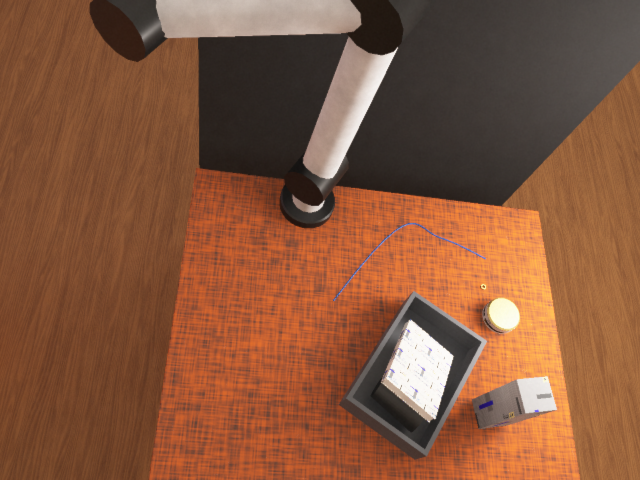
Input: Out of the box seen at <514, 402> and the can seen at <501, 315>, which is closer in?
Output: The box.
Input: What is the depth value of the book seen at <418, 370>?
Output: Approximately 1.22m.
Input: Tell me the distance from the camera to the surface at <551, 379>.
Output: Approximately 1.38m.
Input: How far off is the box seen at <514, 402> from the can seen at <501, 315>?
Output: Approximately 0.29m.
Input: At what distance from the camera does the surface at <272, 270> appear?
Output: Approximately 1.37m.
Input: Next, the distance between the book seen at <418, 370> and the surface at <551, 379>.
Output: Approximately 0.38m.
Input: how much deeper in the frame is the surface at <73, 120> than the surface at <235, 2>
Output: Approximately 1.47m.
